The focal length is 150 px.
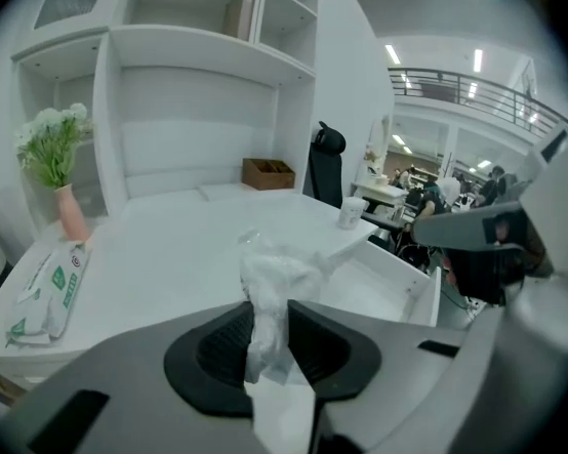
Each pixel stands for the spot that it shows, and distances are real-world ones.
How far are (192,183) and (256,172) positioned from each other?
27.7 cm

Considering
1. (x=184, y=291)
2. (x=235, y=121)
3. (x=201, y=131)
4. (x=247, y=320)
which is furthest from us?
(x=235, y=121)

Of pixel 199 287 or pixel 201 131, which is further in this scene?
pixel 201 131

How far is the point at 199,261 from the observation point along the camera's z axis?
0.220 meters

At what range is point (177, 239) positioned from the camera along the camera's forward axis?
260 millimetres

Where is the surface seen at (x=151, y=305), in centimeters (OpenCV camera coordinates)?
(-15.6, 9.4, 13.2)

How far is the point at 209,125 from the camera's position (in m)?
0.522

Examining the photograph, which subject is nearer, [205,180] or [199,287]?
[199,287]

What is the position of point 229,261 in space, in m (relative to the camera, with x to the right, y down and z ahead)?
(-0.088, 0.056, 0.234)

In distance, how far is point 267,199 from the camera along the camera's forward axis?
54.6 centimetres

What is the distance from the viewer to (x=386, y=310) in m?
0.327

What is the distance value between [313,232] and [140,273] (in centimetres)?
35.0

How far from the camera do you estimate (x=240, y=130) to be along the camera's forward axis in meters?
0.616

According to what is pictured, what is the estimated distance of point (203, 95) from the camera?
17.63 inches

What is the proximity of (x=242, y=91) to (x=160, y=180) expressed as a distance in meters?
0.514

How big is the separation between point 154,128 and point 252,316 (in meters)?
0.680

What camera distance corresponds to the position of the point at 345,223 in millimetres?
405

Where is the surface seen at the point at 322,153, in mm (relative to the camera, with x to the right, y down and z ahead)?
(237, -446, 883)

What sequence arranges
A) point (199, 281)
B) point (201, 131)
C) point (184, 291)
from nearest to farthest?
point (184, 291) → point (199, 281) → point (201, 131)

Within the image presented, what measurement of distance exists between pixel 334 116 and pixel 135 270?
1273mm

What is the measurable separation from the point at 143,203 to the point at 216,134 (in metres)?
0.400

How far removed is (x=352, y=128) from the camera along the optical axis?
3.678 feet

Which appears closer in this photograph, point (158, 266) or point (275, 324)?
point (275, 324)
